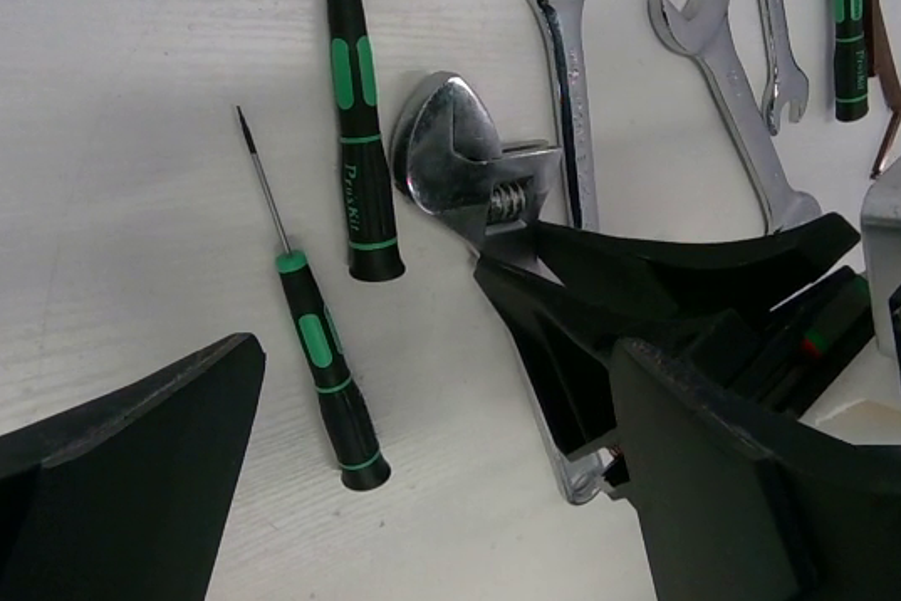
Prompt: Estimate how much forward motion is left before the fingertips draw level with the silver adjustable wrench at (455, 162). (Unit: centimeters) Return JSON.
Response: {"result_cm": 9}

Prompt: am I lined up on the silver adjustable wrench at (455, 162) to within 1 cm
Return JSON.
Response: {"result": false}

